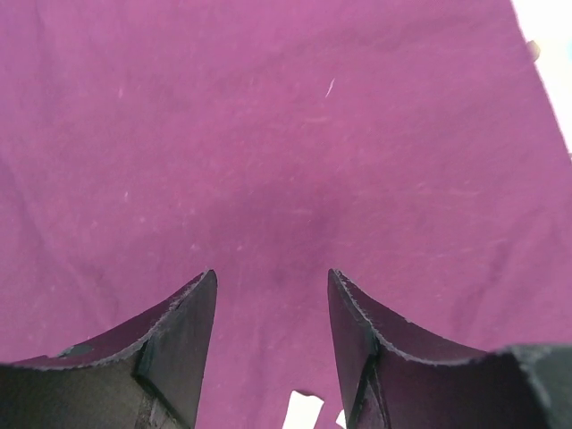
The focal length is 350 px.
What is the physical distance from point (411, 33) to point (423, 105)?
40mm

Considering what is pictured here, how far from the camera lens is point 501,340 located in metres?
0.222

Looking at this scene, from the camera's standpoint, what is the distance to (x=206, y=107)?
0.204 metres

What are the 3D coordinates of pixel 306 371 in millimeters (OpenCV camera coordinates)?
(9, 102, 231)

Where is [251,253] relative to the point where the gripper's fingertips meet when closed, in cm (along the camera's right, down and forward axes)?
(-1.7, -0.2, 7.1)

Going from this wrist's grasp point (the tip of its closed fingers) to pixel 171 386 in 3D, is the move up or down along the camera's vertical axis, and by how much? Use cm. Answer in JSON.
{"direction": "down", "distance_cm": 1.9}

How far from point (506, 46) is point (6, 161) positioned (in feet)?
0.998

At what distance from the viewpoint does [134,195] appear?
21.5 cm

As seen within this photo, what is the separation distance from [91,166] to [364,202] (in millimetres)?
168

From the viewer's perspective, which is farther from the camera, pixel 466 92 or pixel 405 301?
pixel 405 301

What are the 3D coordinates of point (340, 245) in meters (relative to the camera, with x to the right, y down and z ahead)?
(0.030, 0.017, 0.216)

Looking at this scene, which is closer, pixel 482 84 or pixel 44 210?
pixel 482 84

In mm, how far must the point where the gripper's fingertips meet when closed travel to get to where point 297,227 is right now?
70

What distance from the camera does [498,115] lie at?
200 millimetres

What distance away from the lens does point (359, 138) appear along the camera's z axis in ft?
0.672

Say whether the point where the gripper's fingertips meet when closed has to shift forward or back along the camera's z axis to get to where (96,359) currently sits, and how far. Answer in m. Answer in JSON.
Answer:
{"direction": "back", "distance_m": 0.086}

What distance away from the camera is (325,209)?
213mm

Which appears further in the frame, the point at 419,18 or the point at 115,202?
the point at 115,202

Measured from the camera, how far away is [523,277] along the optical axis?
0.705 ft

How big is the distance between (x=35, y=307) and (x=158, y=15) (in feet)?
0.662

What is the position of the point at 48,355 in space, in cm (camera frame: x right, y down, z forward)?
(-16.6, 9.4, 23.5)

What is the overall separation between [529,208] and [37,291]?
317mm

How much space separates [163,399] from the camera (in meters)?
0.082

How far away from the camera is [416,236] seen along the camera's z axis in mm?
213

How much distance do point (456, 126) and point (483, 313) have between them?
118 mm
